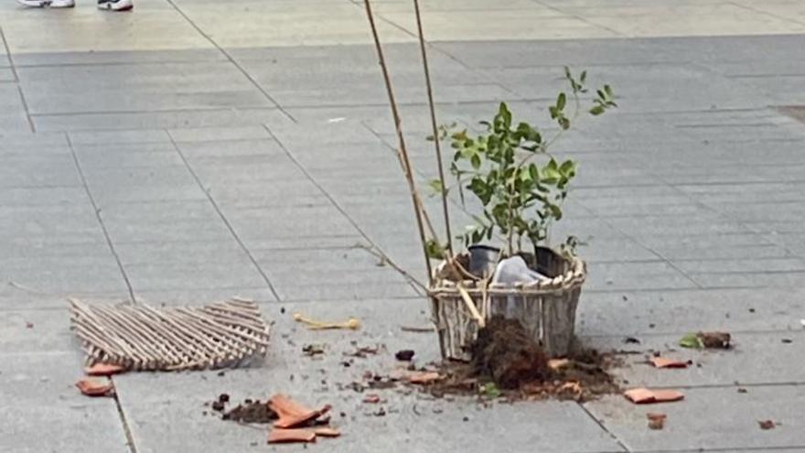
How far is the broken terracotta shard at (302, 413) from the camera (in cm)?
563.3
